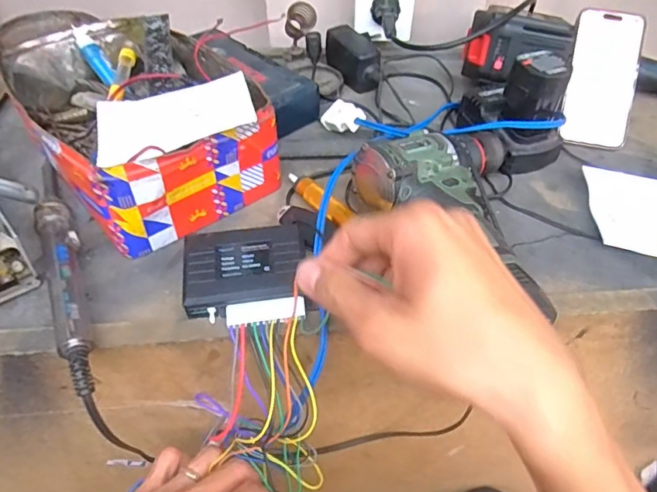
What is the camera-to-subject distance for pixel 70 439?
1.404 ft

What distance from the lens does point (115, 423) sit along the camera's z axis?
0.42 meters

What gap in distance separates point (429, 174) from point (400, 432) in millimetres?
256

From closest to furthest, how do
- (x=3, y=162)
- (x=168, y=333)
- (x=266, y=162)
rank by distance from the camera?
(x=168, y=333) < (x=266, y=162) < (x=3, y=162)

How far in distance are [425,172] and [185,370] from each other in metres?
0.23

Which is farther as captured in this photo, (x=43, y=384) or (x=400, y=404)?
(x=400, y=404)

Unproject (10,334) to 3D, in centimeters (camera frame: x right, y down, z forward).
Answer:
(-20.7, 5.8, 33.5)

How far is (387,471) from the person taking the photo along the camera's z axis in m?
0.57

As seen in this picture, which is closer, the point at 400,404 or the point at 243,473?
the point at 243,473

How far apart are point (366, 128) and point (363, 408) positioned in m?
0.27

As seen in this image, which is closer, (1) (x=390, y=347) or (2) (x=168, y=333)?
(1) (x=390, y=347)

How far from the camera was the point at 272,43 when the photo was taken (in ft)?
2.15

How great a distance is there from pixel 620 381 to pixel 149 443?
1.429 ft

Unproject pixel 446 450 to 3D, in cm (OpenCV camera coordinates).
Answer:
(13.2, 22.8, 53.3)

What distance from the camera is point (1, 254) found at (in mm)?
356

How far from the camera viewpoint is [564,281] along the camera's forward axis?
1.203 feet

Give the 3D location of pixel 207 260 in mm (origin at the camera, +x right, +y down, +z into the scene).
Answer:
(-85, 10, 351)

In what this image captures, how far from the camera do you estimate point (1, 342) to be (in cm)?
33.2

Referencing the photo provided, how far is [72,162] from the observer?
35.2 centimetres

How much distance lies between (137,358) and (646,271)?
1.290 ft

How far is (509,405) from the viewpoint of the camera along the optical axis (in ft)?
0.63

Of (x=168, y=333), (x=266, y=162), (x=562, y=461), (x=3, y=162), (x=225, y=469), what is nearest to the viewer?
(x=562, y=461)

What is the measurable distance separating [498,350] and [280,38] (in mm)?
571
